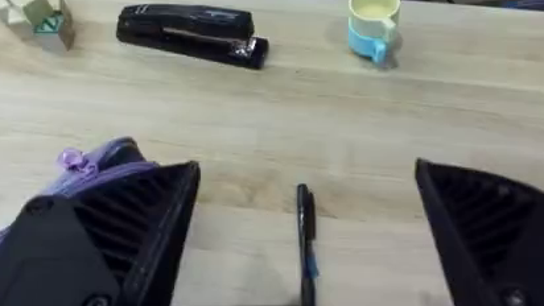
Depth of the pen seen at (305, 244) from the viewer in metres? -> 0.447
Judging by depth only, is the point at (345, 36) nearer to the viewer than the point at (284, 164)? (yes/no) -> no
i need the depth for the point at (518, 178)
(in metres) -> 0.475
